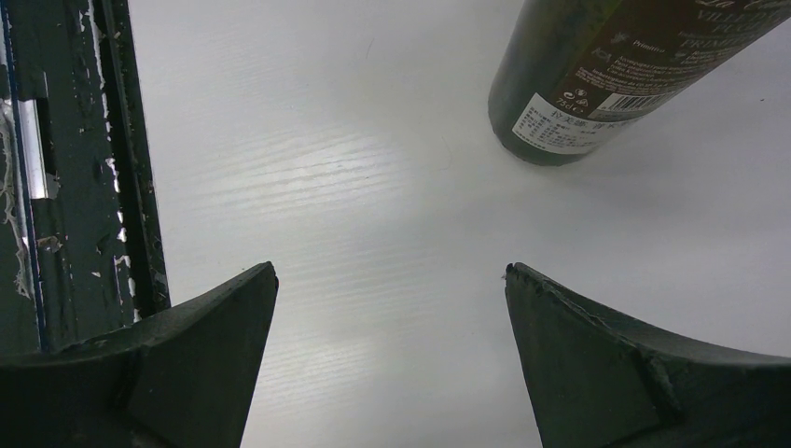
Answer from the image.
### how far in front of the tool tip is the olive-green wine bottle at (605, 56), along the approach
41 mm

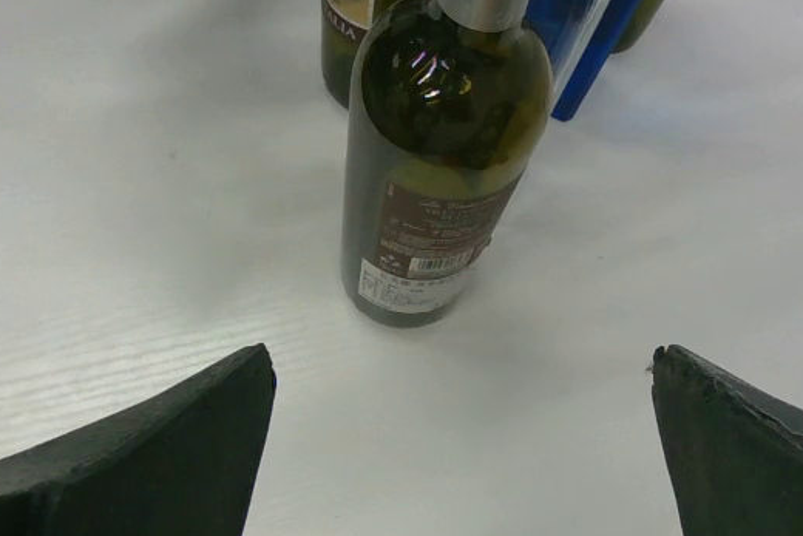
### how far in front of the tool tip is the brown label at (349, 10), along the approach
260 mm

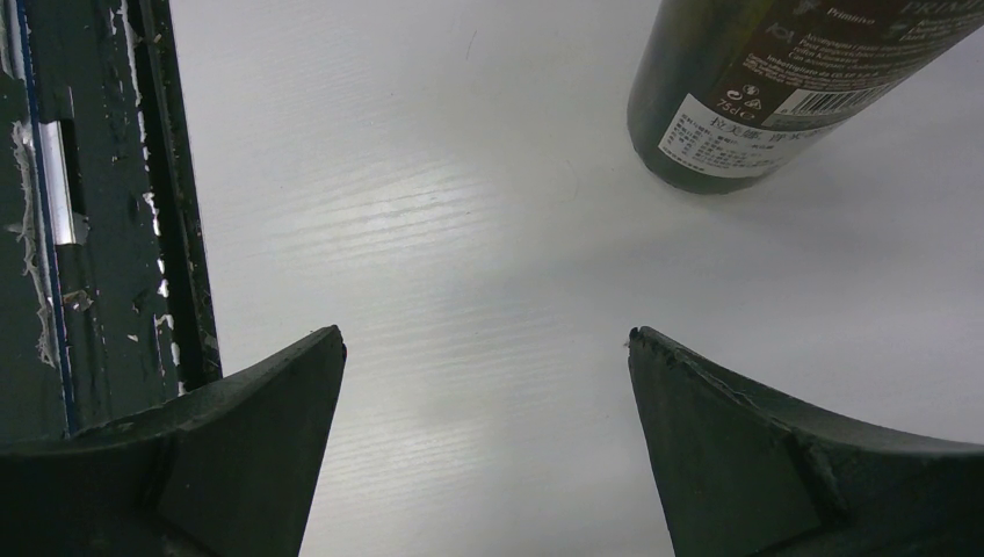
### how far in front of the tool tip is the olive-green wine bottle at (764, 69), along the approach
39 mm

